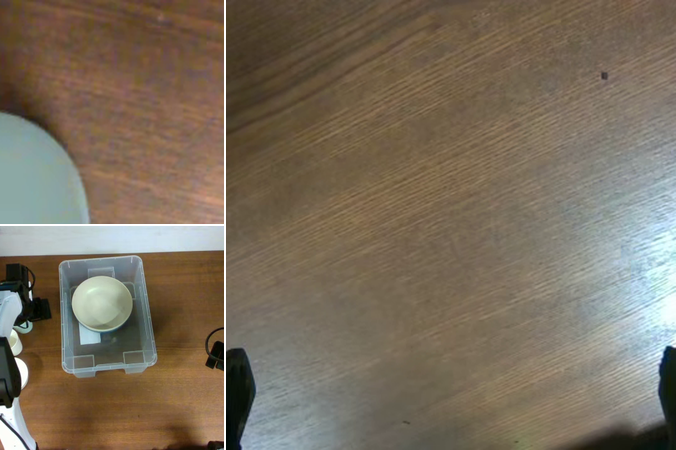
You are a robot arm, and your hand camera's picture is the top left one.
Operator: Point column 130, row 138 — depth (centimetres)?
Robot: 14.0 centimeters
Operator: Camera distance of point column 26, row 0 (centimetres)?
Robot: 13.3 centimeters
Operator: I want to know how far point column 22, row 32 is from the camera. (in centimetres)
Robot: 13.5 centimeters
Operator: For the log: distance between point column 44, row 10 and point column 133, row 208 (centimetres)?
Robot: 6.5 centimeters
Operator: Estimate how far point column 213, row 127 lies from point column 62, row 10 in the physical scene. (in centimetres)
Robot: 5.5 centimeters
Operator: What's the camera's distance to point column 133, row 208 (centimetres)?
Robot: 14.4 centimeters
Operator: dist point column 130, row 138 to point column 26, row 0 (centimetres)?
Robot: 5.0 centimeters
